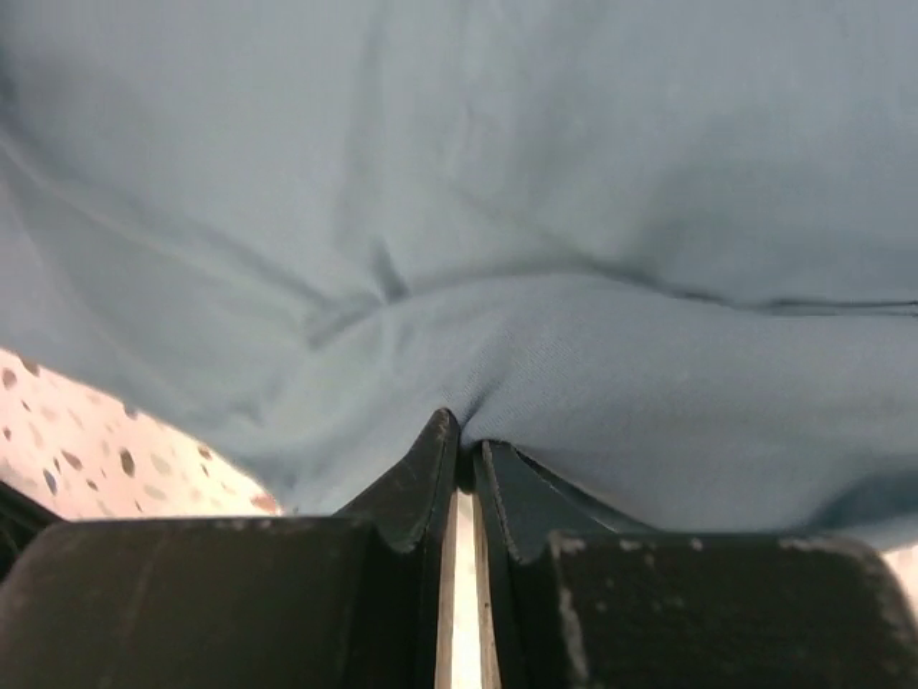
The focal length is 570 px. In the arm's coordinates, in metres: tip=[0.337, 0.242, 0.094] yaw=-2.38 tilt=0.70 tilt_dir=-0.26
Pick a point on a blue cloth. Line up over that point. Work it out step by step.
Blue cloth: at (607, 228)
Going straight down, the gripper lands at: (537, 355)
Error right in the image ≈ 0.019 m
Error up in the image ≈ 0.045 m
Image right, in the arm's axes = (cos(yaw), sin(yaw)) = (cos(-2.38), sin(-2.38)) = (-0.724, -0.690)
Image up, in the arm's axes = (-sin(yaw), cos(yaw)) = (0.690, -0.724)
Move = error right × image right + error up × image up = 0.019 × (-0.724, -0.690) + 0.045 × (0.690, -0.724) = (0.017, -0.046) m
New position = tip + move = (0.337, 0.242) + (0.017, -0.046) = (0.354, 0.196) m
Distance to move = √(0.017² + (-0.046)²) = 0.049 m
Lined up before moving (within 0.02 m)? 0.049 ≥ 0.02, so no
